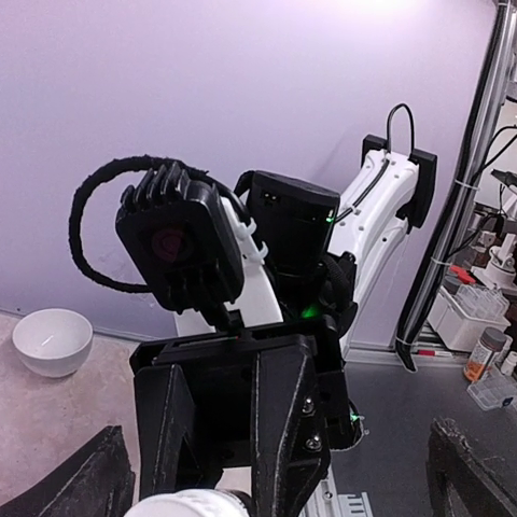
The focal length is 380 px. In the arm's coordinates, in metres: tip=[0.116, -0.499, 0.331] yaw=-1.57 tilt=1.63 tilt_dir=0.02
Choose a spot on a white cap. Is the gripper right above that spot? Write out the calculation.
White cap: pixel (190, 503)
Going straight down, the gripper lands at: (266, 481)
Gap right in the image ≈ -0.021 m
Gap up in the image ≈ -0.018 m
Image right, in the arm's axes = (cos(yaw), sin(yaw)) = (cos(-1.57), sin(-1.57)) = (0.001, -1.000)
Image up, in the arm's axes = (-sin(yaw), cos(yaw)) = (1.000, 0.001)
Move = gap right × image right + gap up × image up = -0.021 × (0.001, -1.000) + (-0.018) × (1.000, 0.001) = (-0.018, 0.021) m
Goal = tip + move = (0.116, -0.499) + (-0.018, 0.021) = (0.098, -0.478) m
Distance to move = √((-0.018)² + 0.021²) = 0.028 m
Lined up (within 0.02 m)? 0.028 ≥ 0.02, so no
